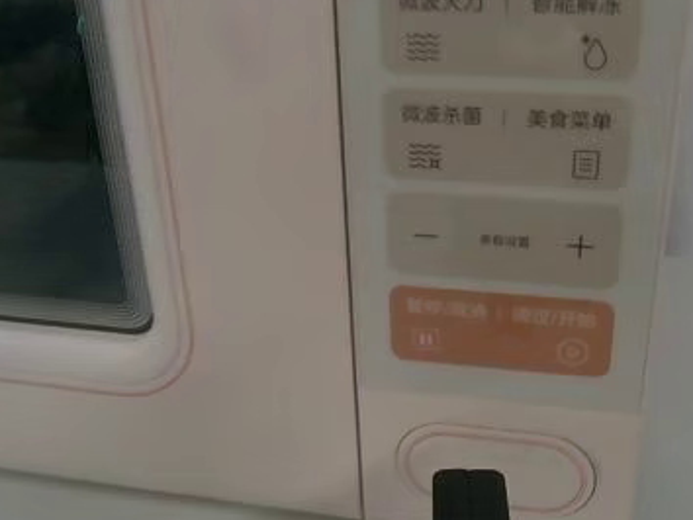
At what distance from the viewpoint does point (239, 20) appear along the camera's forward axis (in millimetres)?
187

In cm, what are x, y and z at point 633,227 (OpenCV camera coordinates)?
(6.9, -0.8, 18.0)

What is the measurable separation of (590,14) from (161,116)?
111 mm

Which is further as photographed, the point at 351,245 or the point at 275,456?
the point at 275,456

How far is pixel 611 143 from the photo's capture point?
0.565 ft

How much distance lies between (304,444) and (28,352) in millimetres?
93

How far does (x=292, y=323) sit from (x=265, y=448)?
48 millimetres

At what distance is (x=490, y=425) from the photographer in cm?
21.6

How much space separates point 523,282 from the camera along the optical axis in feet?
0.636

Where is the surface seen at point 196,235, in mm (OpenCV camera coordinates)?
(-41, -7, 218)

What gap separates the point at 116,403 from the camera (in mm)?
253

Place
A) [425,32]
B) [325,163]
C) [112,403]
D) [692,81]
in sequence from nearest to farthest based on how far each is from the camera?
[425,32]
[325,163]
[112,403]
[692,81]

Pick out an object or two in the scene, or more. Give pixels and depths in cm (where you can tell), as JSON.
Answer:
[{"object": "button", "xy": [504, 462]}, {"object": "small cream keys", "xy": [509, 30], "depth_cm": 16.8}]

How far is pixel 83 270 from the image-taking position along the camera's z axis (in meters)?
0.241

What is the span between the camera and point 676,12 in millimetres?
156

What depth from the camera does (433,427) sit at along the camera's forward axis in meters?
0.222

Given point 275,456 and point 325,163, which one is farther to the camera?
point 275,456

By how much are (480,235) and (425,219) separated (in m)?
0.014
